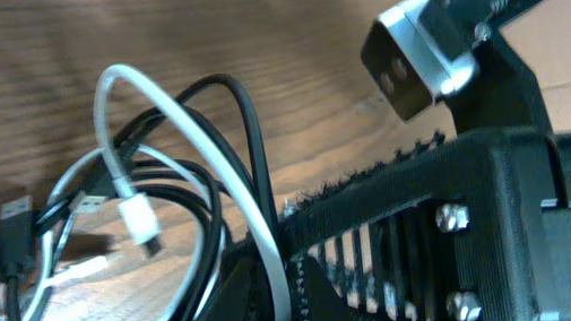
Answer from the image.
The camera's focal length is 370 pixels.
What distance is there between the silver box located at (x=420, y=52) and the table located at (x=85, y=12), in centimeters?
about 17.8 cm
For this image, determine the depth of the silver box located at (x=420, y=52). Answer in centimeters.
about 13.2 cm
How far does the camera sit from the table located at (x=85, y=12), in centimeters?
about 19.8 cm
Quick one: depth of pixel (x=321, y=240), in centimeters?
about 9.7 cm
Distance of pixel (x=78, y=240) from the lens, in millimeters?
about 189 mm
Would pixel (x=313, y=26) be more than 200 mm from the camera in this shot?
yes
